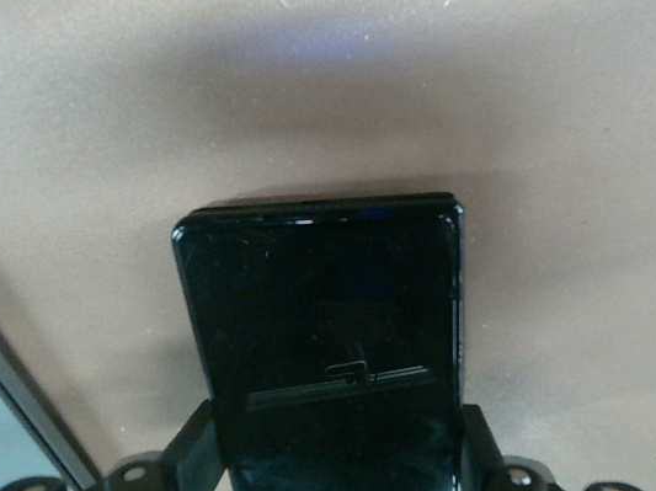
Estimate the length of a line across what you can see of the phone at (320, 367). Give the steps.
True span ≈ 6.9 cm
Edges: (205, 369), (461, 366)
Span in pixels = √((461 - 205)² + (369 - 366)²) = 256 px
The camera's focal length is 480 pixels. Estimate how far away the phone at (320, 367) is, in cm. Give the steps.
Depth = focal length × true span / span in pixels = 480 × 6.9 / 256 = 12.9 cm
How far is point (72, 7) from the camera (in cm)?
10.8
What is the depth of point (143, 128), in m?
0.120
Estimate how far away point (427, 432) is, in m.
0.134
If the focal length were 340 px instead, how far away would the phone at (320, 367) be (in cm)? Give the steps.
Depth = focal length × true span / span in pixels = 340 × 6.9 / 256 = 9.2 cm
